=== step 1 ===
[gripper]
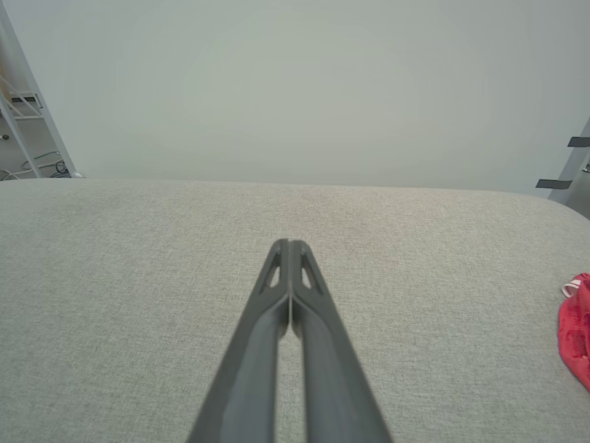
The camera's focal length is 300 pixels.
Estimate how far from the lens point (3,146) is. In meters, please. 1.76 m
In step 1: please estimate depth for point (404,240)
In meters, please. 0.35 m
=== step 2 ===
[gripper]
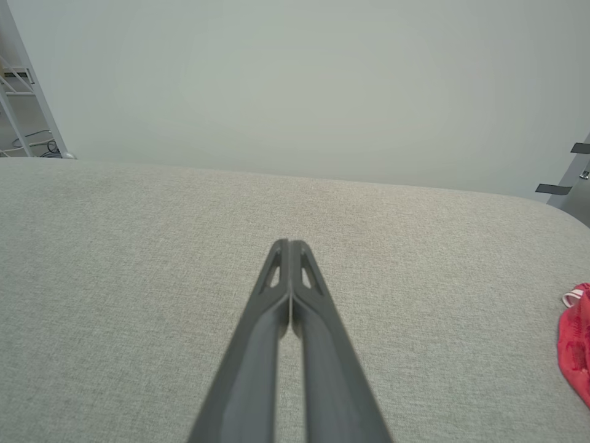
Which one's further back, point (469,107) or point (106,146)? point (106,146)
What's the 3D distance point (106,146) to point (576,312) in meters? 0.92 m
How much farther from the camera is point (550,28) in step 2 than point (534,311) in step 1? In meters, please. 0.20 m
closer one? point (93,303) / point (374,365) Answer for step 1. point (374,365)
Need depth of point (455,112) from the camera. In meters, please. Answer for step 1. 0.58 m
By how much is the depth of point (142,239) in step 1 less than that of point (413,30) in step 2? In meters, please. 0.15 m
